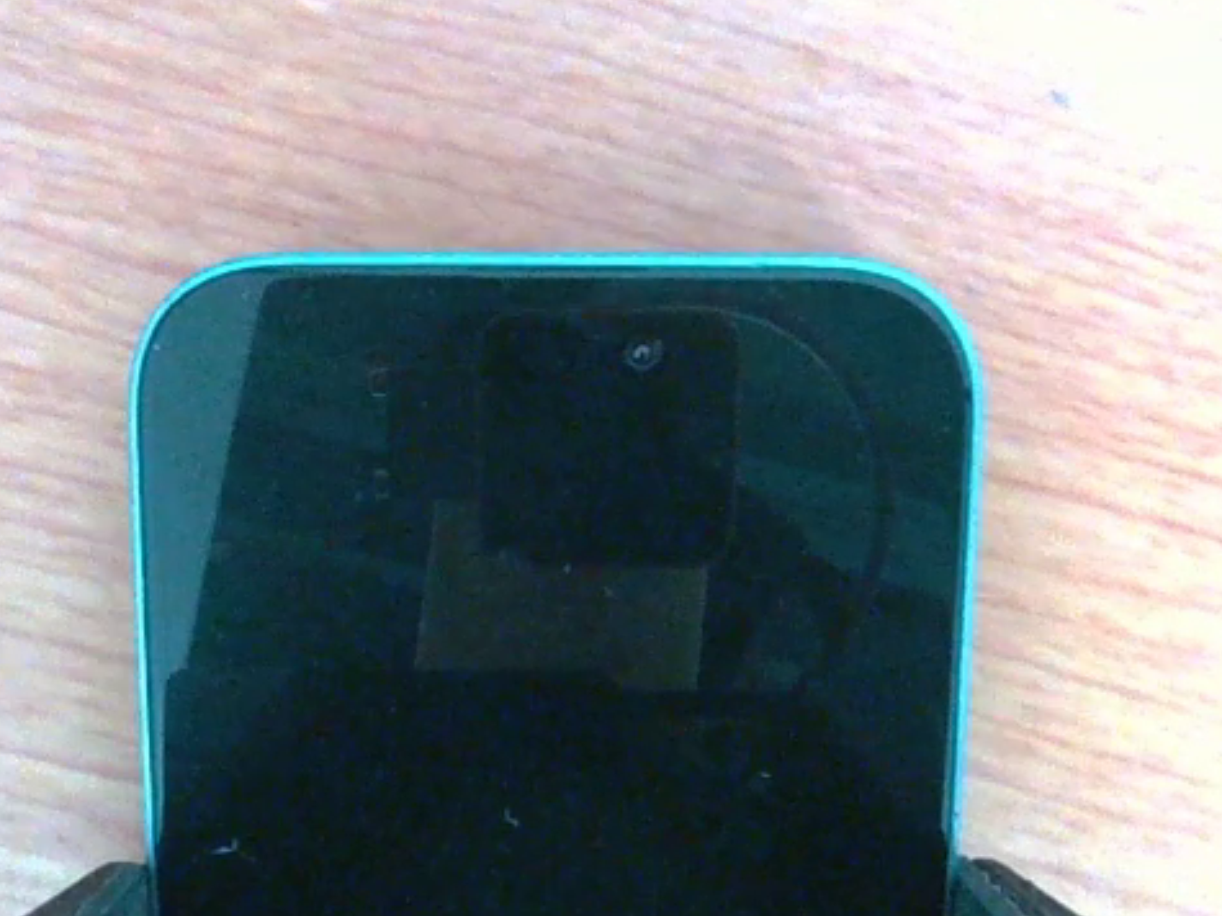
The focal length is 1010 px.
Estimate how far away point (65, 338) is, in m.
0.092
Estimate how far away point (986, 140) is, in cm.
9.4
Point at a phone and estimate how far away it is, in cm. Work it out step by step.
Pixel: (554, 567)
Endpoints: (145, 714), (963, 714)
Apparent span = 963 - 145 = 818 px
Actual span ≈ 7.0 cm
Depth = focal length · actual span / apparent span = 1010 · 7.0 / 818 = 8.6 cm
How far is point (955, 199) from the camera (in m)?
0.094
